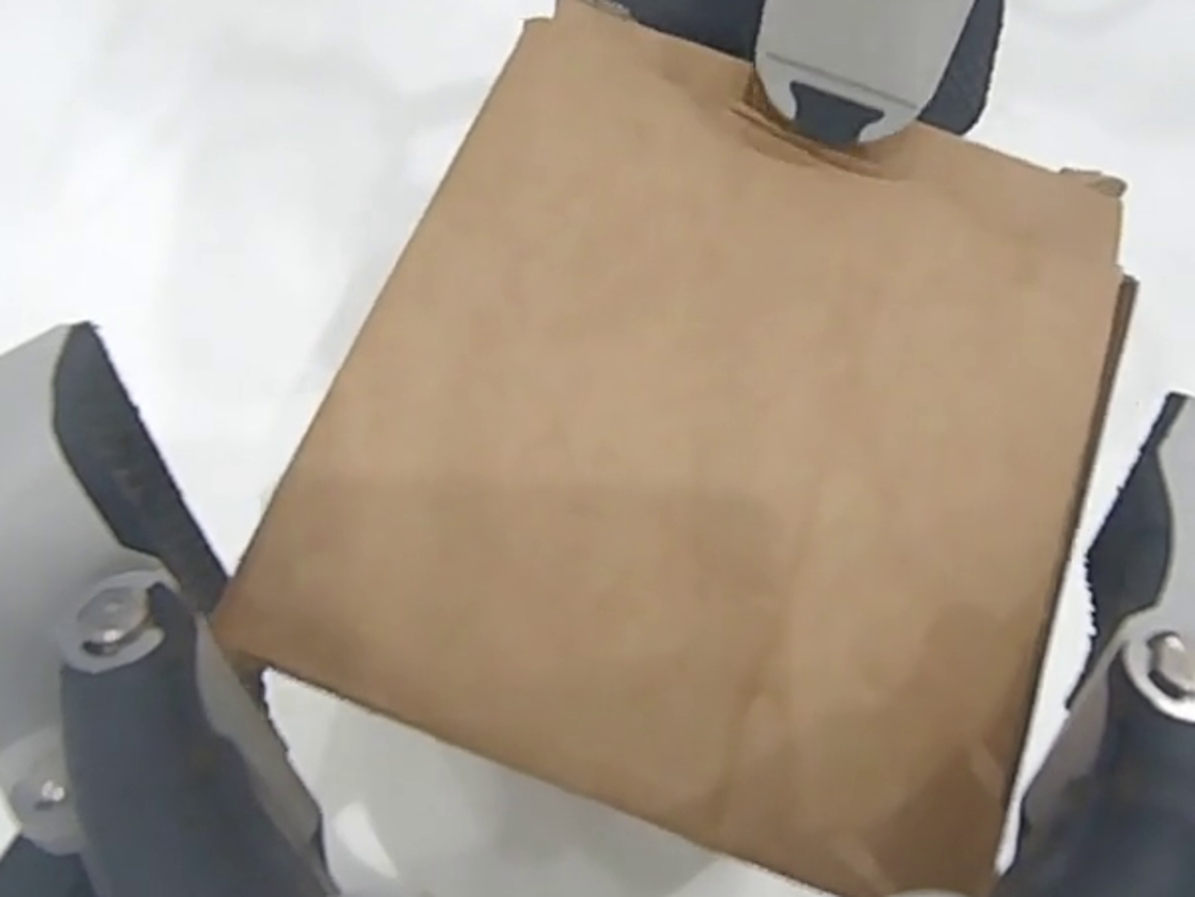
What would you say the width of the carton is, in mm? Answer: Approx. 80 millimeters.
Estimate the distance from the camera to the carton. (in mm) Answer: Approx. 99 millimeters.
